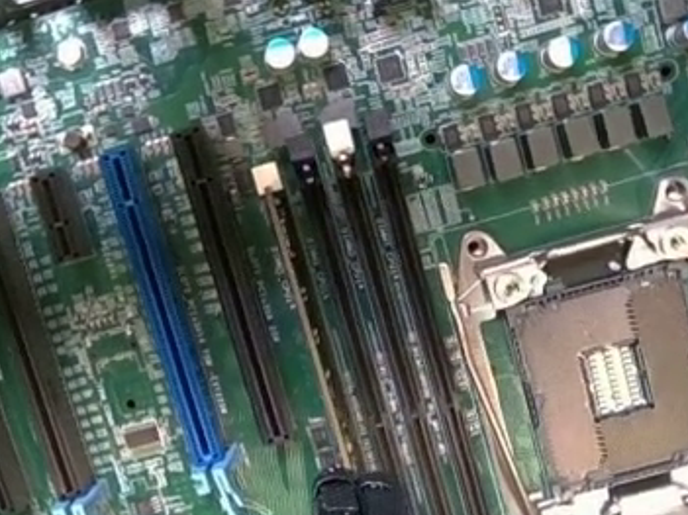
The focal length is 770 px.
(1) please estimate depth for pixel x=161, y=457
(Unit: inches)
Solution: roughly 8.7 in
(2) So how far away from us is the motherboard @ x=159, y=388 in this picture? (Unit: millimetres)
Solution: roughly 220 mm
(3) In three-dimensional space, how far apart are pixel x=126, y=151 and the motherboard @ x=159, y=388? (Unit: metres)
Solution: roughly 0.068 m
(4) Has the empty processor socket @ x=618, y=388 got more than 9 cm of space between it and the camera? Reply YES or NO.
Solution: YES
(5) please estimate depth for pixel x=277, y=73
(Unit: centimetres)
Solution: roughly 21.3 cm
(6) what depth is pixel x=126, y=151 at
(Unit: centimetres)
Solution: roughly 20.4 cm
